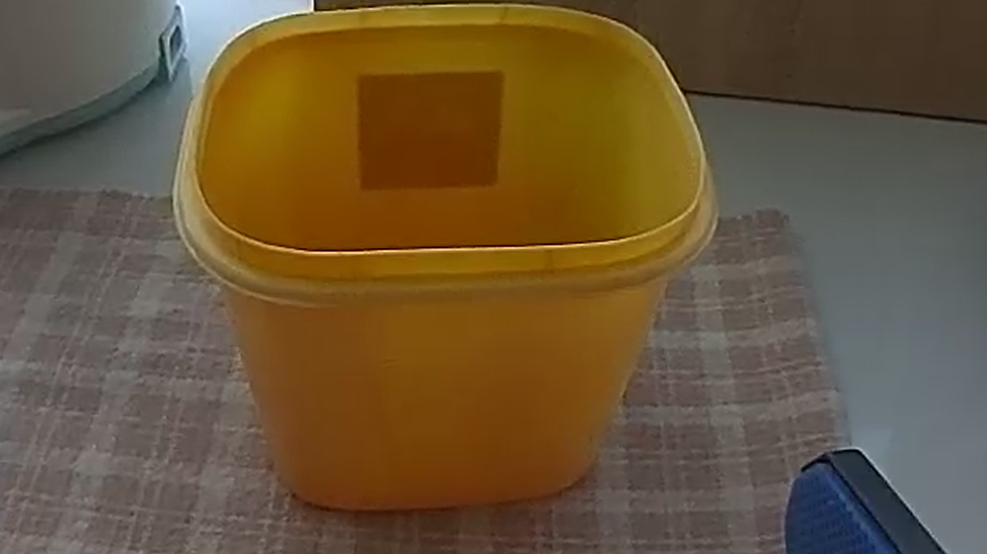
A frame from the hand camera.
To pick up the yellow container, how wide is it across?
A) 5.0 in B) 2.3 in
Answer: A
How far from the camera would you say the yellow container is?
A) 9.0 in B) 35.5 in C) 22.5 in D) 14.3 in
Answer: D
